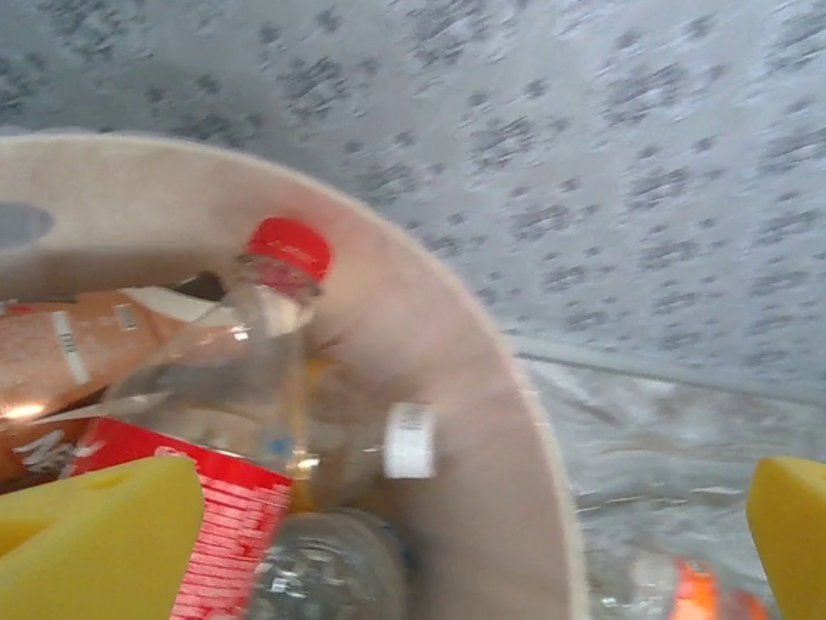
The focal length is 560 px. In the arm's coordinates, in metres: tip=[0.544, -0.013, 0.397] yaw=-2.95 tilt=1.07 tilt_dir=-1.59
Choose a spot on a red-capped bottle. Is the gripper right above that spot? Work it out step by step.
Red-capped bottle: pixel (287, 251)
Spot straight below the gripper: (336, 571)
Offset right in the picture ~ -0.039 m
Offset up in the picture ~ 0.095 m
Picture right, in the arm's axes = (cos(yaw), sin(yaw)) = (cos(-2.95), sin(-2.95)) = (-0.982, -0.190)
Picture up, in the arm's axes = (-sin(yaw), cos(yaw)) = (0.190, -0.982)
Move = offset right * picture right + offset up * picture up = -0.039 * (-0.982, -0.190) + 0.095 * (0.190, -0.982) = (0.056, -0.086) m
Target = tip + move = (0.544, -0.013) + (0.056, -0.086) = (0.600, -0.099) m
Distance to move = sqrt(0.056**2 + (-0.086)**2) = 0.103 m
Lined up (within 0.02 m)? 0.103 >= 0.02, so no
